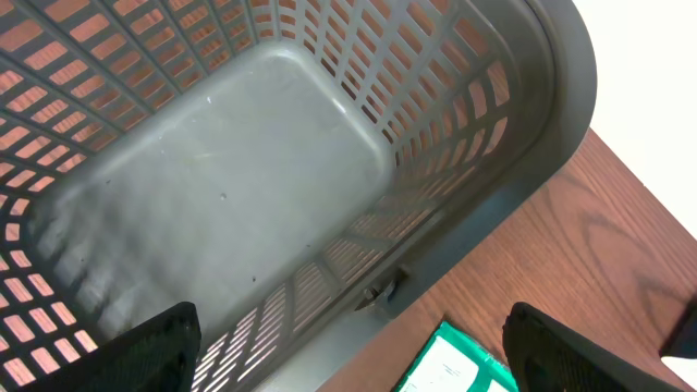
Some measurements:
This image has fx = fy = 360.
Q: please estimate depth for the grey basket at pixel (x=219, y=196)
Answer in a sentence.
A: The grey basket at pixel (x=219, y=196) appears at a camera distance of 403 millimetres.
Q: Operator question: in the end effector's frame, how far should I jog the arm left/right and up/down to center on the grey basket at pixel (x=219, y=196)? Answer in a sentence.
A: To center the grey basket at pixel (x=219, y=196) on the tool axis, the gripper moves 150 millimetres to the left and 105 millimetres down.
